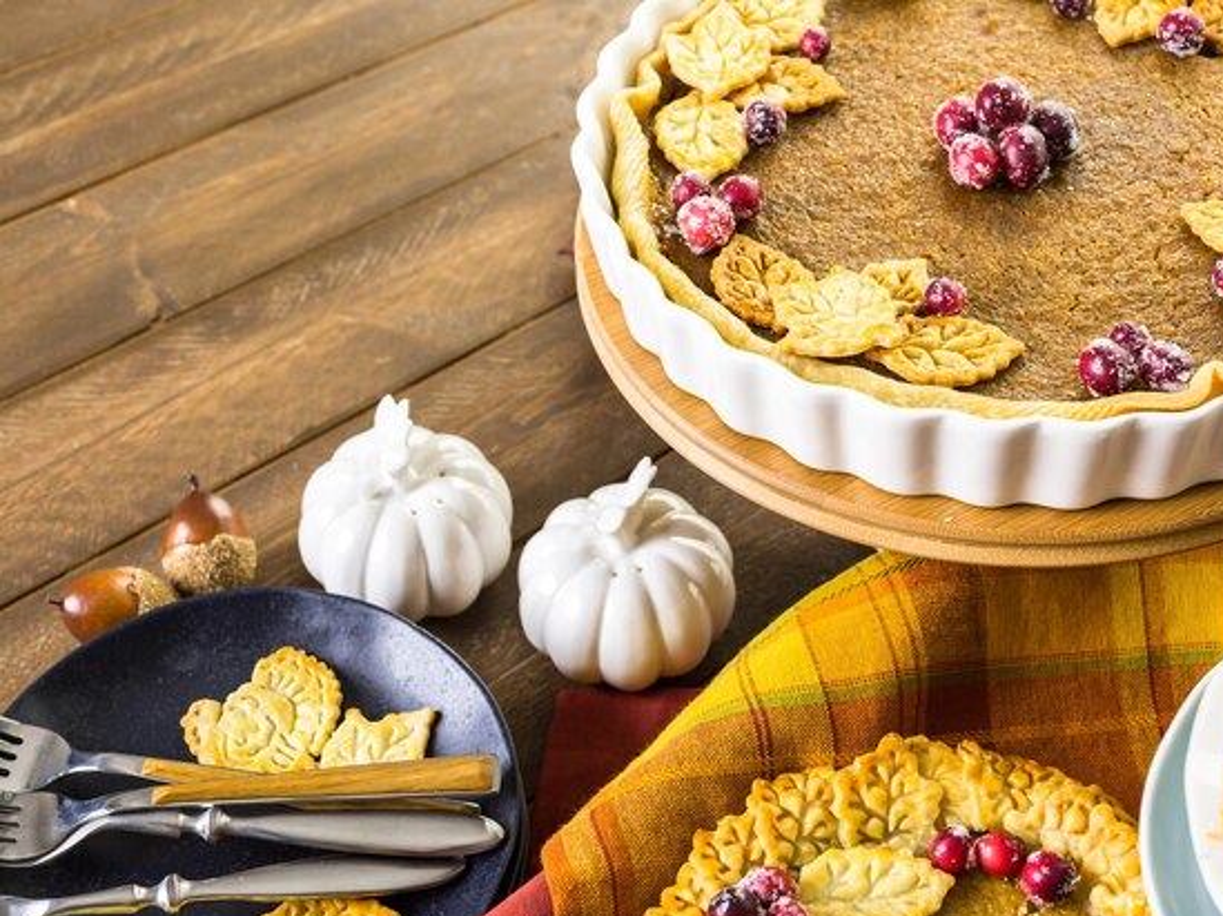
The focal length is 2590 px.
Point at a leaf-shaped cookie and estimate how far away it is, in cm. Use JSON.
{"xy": [950, 353], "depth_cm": 82.2}
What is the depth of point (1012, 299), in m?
0.85
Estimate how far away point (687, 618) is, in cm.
90.3
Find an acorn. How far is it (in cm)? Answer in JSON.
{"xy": [110, 600], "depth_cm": 91.6}
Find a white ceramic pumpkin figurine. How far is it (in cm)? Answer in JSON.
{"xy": [627, 585], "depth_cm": 89.8}
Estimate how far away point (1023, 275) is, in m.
0.86
